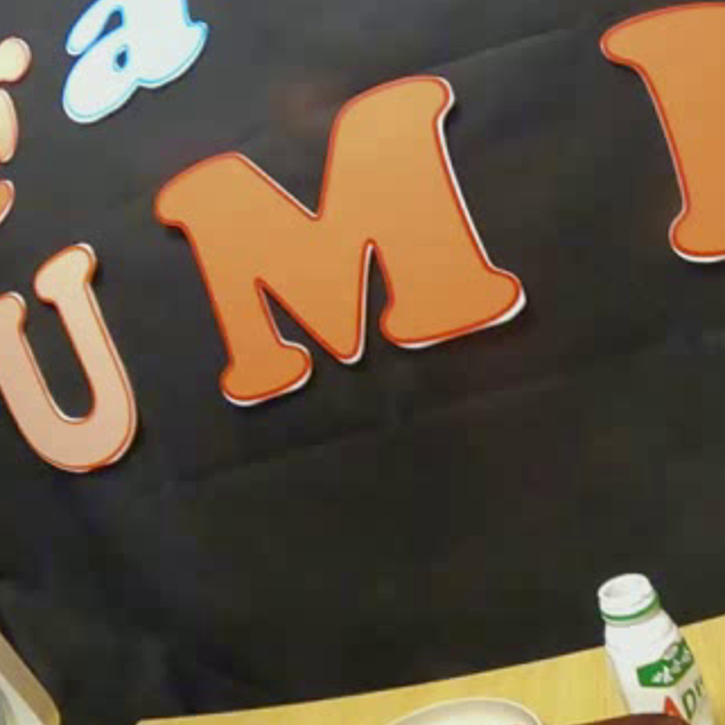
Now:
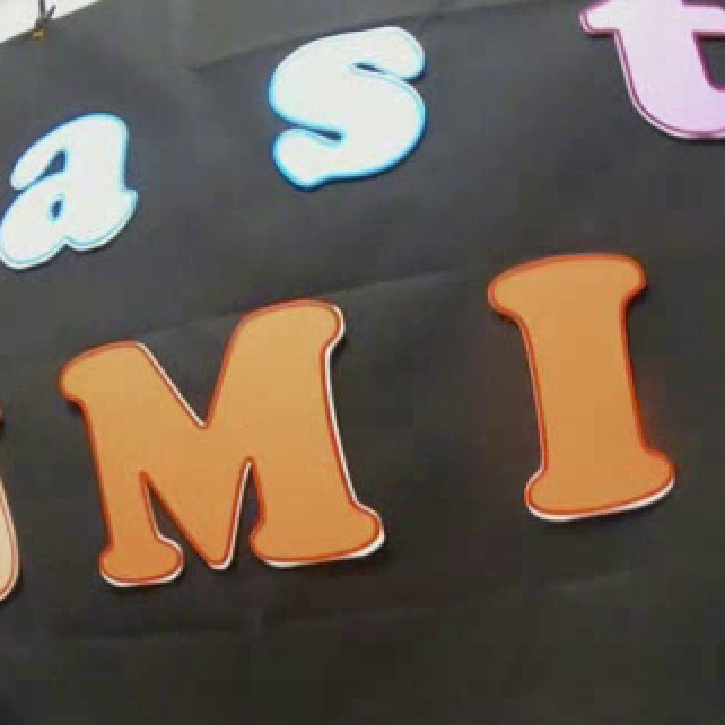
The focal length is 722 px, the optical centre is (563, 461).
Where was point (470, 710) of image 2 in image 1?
[636, 488]
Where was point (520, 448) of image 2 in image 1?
[658, 191]
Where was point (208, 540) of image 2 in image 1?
[336, 335]
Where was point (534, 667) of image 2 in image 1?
[699, 434]
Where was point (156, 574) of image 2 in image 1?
[284, 383]
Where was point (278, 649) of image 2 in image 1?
[422, 441]
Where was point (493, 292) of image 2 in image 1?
[606, 44]
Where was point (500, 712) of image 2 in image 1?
[667, 488]
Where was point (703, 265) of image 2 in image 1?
out of view
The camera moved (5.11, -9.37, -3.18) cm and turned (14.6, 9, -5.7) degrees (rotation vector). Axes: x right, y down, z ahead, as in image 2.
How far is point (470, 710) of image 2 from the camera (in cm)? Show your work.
Same point in image 1: (636, 488)
Lens distortion: too large to triangulate
Depth by eye ≈ 79.0 cm
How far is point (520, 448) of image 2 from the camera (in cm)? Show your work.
Same point in image 1: (658, 191)
Lens distortion: too large to triangulate
Depth by eye ≈ 78.4 cm
